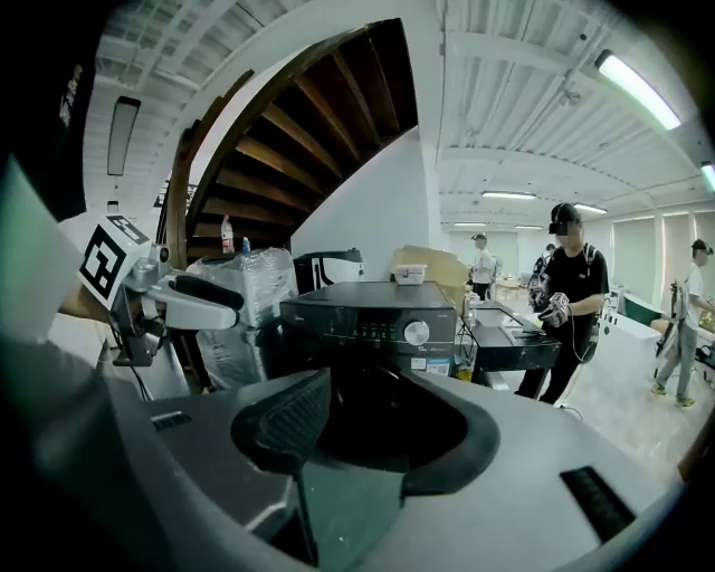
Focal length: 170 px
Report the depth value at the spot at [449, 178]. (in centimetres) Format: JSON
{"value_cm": 283.6}
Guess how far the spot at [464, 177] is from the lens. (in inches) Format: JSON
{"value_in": 106.3}
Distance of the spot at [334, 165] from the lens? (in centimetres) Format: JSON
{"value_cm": 153.4}
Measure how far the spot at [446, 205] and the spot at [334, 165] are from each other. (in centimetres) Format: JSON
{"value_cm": 378.1}
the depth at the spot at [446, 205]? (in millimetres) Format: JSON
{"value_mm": 4088}
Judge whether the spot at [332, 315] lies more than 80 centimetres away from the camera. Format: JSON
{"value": false}
